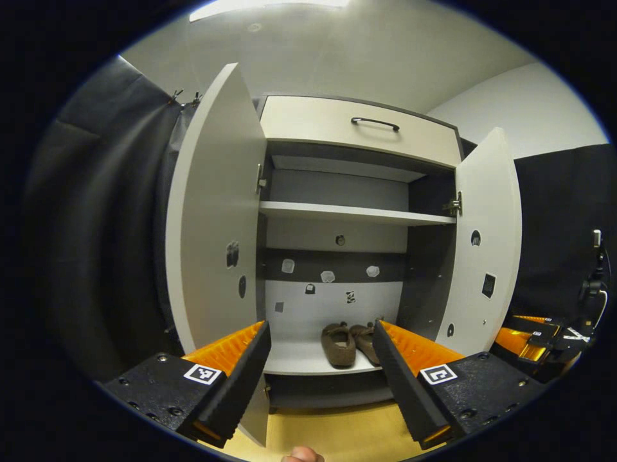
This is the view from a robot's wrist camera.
Determine the distance from pixel (162, 233) to pixel (280, 231). Report lengths in millimetres. Number only. 412
Distance of the white bottom shelf near (297, 359) relative to the shoe cabinet near (355, 128) in millimetres? Number only. 621
Can you see whether the white bottom shelf near (297, 359) or the shoe cabinet near (355, 128) is farther from the camera? white bottom shelf
How far is pixel (398, 166) from where the picture was taken in millimetres? Number only. 427
I want to know how far pixel (427, 142) is from pixel (349, 317). Report lengths in millimetres. Number only. 601
What's the range from the camera to pixel (349, 317) in millimetres? Number only. 596
